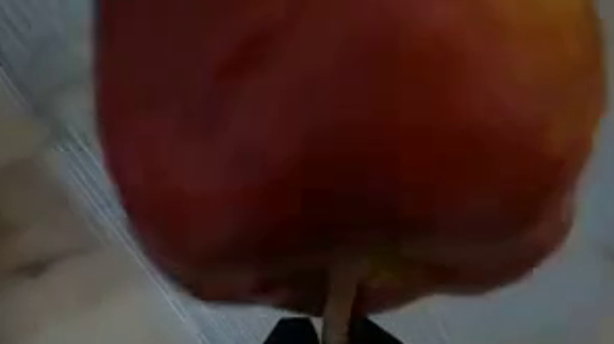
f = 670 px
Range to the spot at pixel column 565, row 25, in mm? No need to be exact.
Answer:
The spot at pixel column 565, row 25 sits 84 mm from the camera.
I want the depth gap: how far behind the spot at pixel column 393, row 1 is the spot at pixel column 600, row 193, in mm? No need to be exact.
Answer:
Relative to the spot at pixel column 393, row 1, the spot at pixel column 600, row 193 is further back by 98 mm.
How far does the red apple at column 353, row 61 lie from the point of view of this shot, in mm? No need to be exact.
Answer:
In camera coordinates, the red apple at column 353, row 61 has a depth of 76 mm.
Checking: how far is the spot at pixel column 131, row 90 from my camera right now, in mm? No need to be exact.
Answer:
Judging by eye, the spot at pixel column 131, row 90 is 83 mm from the camera.
